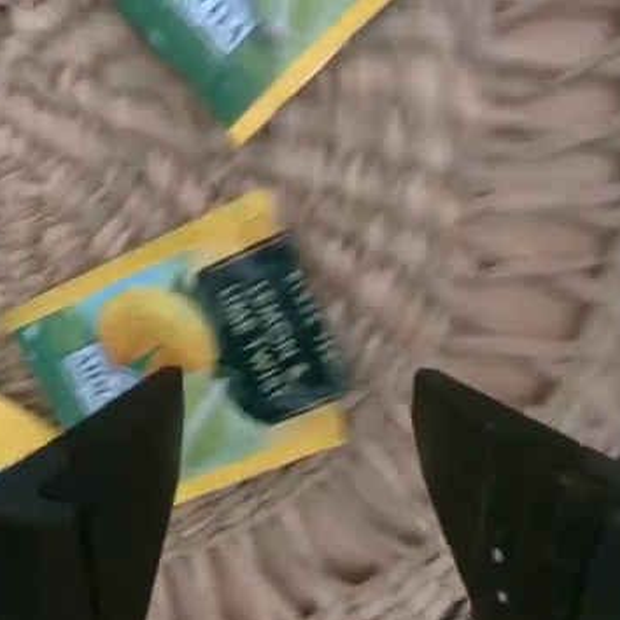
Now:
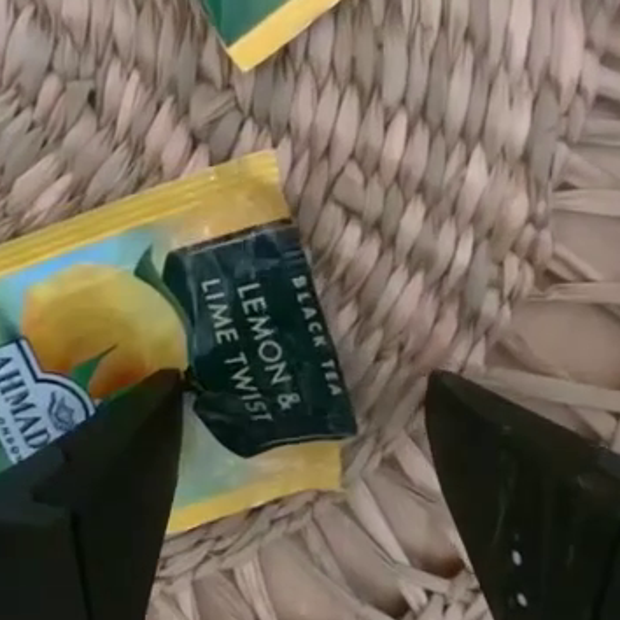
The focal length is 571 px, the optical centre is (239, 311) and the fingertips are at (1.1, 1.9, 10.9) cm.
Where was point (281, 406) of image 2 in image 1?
[294, 375]
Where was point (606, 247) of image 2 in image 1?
[526, 234]
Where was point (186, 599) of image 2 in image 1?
[248, 544]
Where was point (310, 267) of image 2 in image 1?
[304, 271]
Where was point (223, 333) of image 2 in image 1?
[240, 327]
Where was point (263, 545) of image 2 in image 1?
[299, 494]
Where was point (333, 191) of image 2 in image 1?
[314, 217]
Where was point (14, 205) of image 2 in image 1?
[94, 255]
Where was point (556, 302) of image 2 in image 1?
[496, 279]
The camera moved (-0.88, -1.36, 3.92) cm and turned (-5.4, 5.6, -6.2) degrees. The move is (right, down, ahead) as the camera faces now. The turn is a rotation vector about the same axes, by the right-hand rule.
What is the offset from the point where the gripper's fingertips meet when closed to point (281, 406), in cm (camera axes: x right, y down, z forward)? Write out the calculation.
Match in image 1: (294, 375)
Lens distortion: small
Without the rotation = (294, 375) rotated by (5.4, -5.6, 6.2) degrees = (234, 323)
Disparity in y = 323 − 406 = -83 px
Pixels from centre = 323 − 311 = 12 px
Depth = (focal length × move down − pixels from centre × move ahead) / disparity = (571 × (-1.36) − 12 × 3.92) / (-83) = (-776.56 − 47.04) / (-83) = -823.6 / (-83) = 9.9 cm
Right of the camera = (x − centre x) × depth / focal length = (281 − 239) × 9.9 / 571 = 0.7 cm
Down from the camera = (y − centre y) × depth / focal length = (406 − 311) × 9.9 / 571 = 1.6 cm
Offset = (right, down, depth) − fingertips = (0.7, 1.6, 9.9) − (1.1, 1.9, 10.9) = (-0.4, -0.3, -1.0) cm
Between the fingers? yes
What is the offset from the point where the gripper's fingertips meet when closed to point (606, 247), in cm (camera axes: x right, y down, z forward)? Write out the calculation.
Match in image 1: (526, 234)
Lens distortion: small
Without the rotation = (526, 234) rotated by (5.4, -5.6, 6.2) degrees = (472, 211)
Disparity in x = 472 − 606 = -134 px
Pixels from centre = 472 − 239 = 233 px
Depth = (focal length × move right − pixels from centre × move ahead) / disparity = (571 × (-0.88) − 233 × 3.92) / (-134) = (-502.48 − 913.36) / (-134) = -1415.84 / (-134) = 10.6 cm
Right of the camera = (x − centre x) × depth / focal length = (606 − 239) × 10.6 / 571 = 6.8 cm
Down from the camera = (y − centre y) × depth / focal length = (247 − 311) × 10.6 / 571 = -1.2 cm
Offset = (right, down, depth) − fingertips = (6.8, -1.2, 10.6) − (1.1, 1.9, 10.9) = (5.7, -3.1, -0.3) cm
Between the fingers? no
